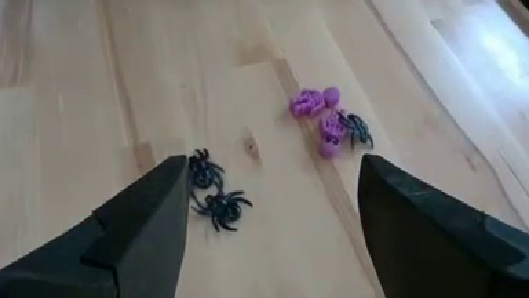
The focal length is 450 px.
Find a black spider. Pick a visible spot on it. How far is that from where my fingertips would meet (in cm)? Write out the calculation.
Where the fingertips would meet: pixel (283, 182), depth ~ 10.9 cm
Black spider: pixel (221, 206), depth ~ 25.8 cm
Ahead = object depth - fingertip depth = 25.8 - 10.9 = 14.9 cm
Right of the fingertips ~ -2.2 cm
Down from the fingertips ~ 3.9 cm
Total distance = sqrt(ahead**2 + right**2 + down**2) = sqrt(14.9**2 + (-2.2)**2 + 3.9**2) = 15.6 cm
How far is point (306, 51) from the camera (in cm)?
33.6
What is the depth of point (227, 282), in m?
0.24
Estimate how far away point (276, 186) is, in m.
0.27
